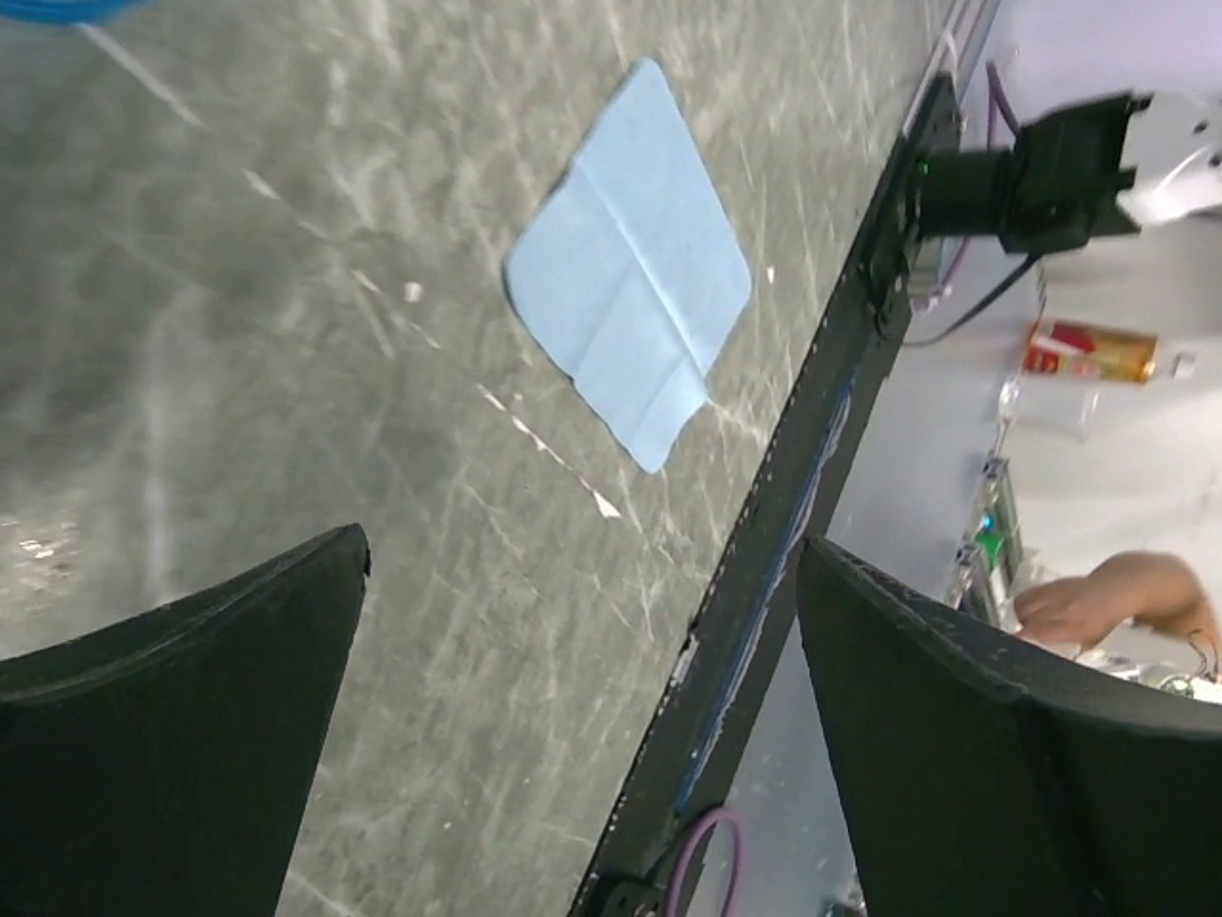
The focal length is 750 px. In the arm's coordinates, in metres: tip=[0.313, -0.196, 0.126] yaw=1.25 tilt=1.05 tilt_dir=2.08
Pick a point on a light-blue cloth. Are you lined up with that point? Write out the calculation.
Light-blue cloth: pixel (625, 276)
Spot straight below the gripper: (295, 471)
Offset right in the image ≈ 0.155 m
Offset up in the image ≈ 0.064 m
Image right, in the arm's axes = (cos(yaw), sin(yaw)) = (cos(1.25), sin(1.25)) = (0.315, 0.949)
Image up, in the arm's axes = (-sin(yaw), cos(yaw)) = (-0.949, 0.315)
Move = offset right × image right + offset up × image up = 0.155 × (0.315, 0.949) + 0.064 × (-0.949, 0.315) = (-0.012, 0.167) m
Target = tip + move = (0.313, -0.196) + (-0.012, 0.167) = (0.301, -0.029) m
Distance to move = √((-0.012)² + 0.167²) = 0.167 m
Lined up (within 0.02 m)? 0.167 ≥ 0.02, so no
